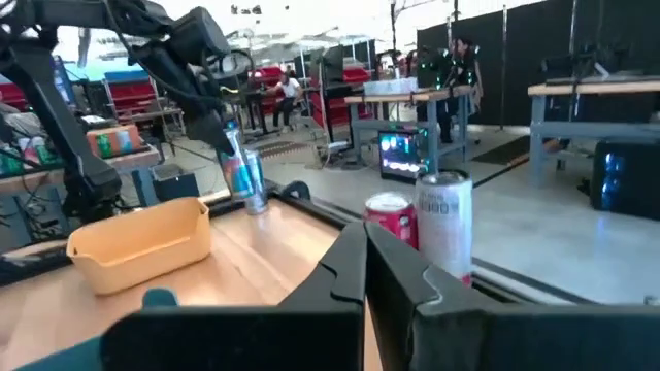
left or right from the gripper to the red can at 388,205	right
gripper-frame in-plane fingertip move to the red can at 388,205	5.4 centimeters to the right; 9.9 centimeters down
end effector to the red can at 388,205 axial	25.1 centimeters
